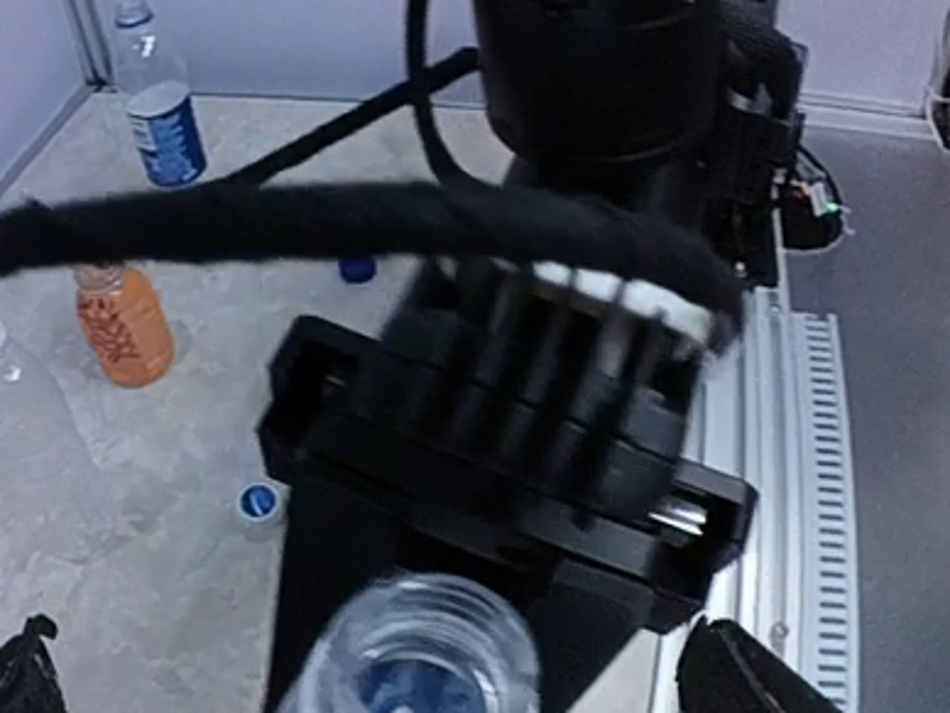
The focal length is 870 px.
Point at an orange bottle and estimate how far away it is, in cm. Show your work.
Position in the image: (123, 319)
Opposite edges: (86, 339), (160, 307)
Size in pixels = √((160 − 86)² + (339 − 307)²) = 81 px
Real size ≈ 6.2 cm
Depth = focal length × real size ÷ size in pixels = 870 × 6.2 ÷ 81 = 66.6 cm
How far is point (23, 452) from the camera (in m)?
0.474
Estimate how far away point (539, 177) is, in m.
0.201
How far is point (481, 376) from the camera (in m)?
0.157
